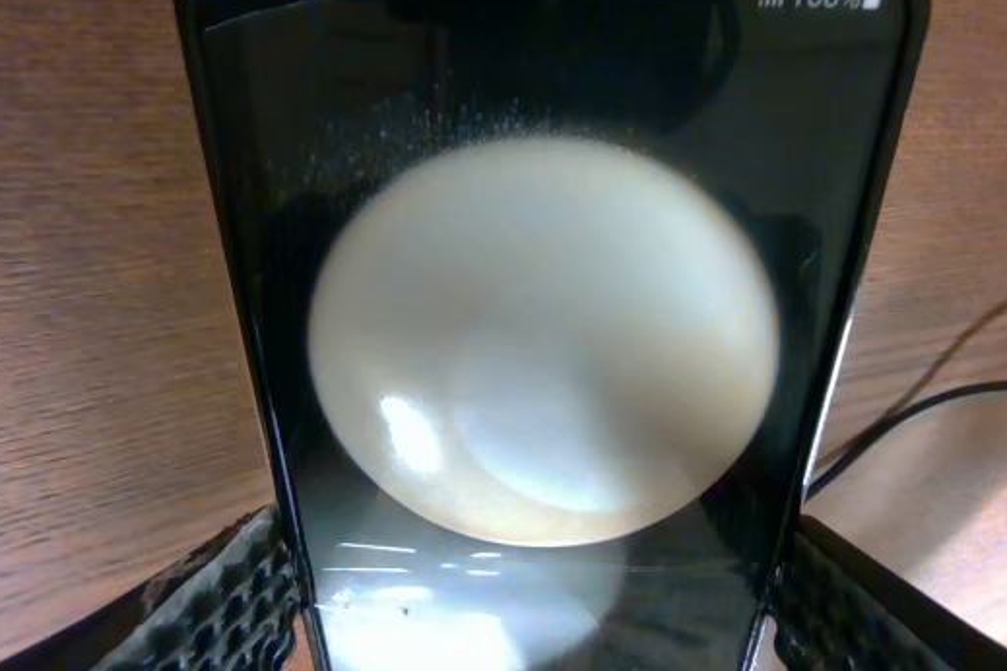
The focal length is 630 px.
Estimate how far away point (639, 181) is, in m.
0.067
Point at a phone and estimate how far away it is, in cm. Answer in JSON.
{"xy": [734, 72], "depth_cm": 6.3}
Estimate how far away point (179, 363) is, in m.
0.135
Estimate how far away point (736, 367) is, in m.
0.076
